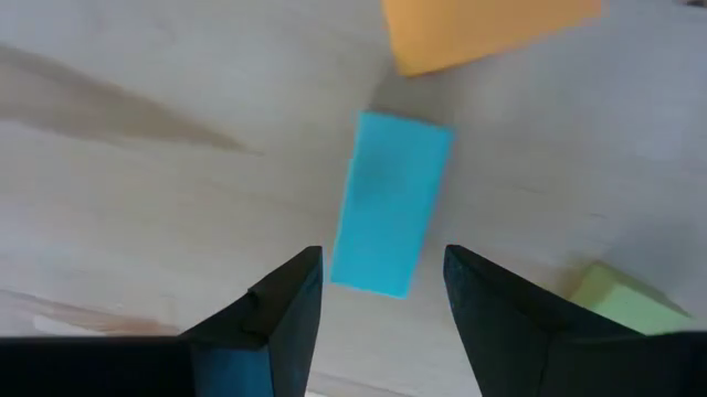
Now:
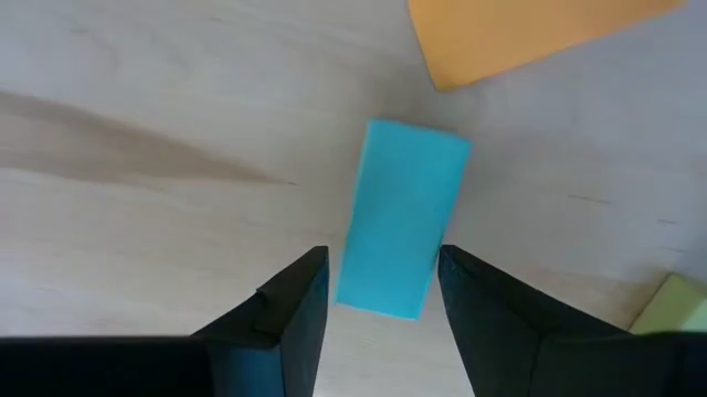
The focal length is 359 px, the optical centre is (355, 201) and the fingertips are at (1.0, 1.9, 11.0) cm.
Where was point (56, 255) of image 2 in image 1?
[37, 207]
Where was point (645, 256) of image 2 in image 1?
[576, 244]
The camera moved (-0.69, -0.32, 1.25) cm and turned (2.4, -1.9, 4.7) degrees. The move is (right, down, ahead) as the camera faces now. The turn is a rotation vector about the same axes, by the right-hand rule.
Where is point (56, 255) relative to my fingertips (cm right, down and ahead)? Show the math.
In image 1: (37, 207)
Lens distortion: small
Corrected for the turn = (37, 207) rotated by (-2.4, 1.9, -4.7) degrees = (59, 247)
Parallax in y = 247 - 255 = -8 px, too small to triangulate
Depth ~ 14.9 cm
Right of the camera ~ -12.6 cm
Down from the camera ~ 2.3 cm
From the fingertips = (right, down, depth) - fingertips = (-12.6, 2.3, 14.9) - (1.0, 1.9, 11.0) = (-13.6, 0.4, 3.9) cm
Would closing now pinch that exact spot? no
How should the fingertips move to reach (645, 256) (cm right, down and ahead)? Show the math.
In image 1: (576, 244)
Lens distortion: small
Corrected for the turn = (576, 244) rotated by (-2.4, 1.9, -4.7) degrees = (597, 241)
Parallax in x = 597 - 645 = -48 px
Pixels from centre = 597 - 355 = 242 px
Depth = (focal length * move right - pixels from centre * move ahead) / parallax = (359 * (-0.69) - 242 * 1.25) / (-48) = (-247.71 - 302.5) / (-48) = -550.21 / (-48) = 11.5 cm
Right of the camera = (x - centre x) * depth / focal length = (645 - 355) * 11.5 / 359 = 9.3 cm
Down from the camera = (y - centre y) * depth / focal length = (256 - 201) * 11.5 / 359 = 1.8 cm
From the fingertips = (right, down, depth) - fingertips = (9.3, 1.8, 11.5) - (1.0, 1.9, 11.0) = (8.3, -0.1, 0.5) cm
Would closing now pinch that exact spot? no
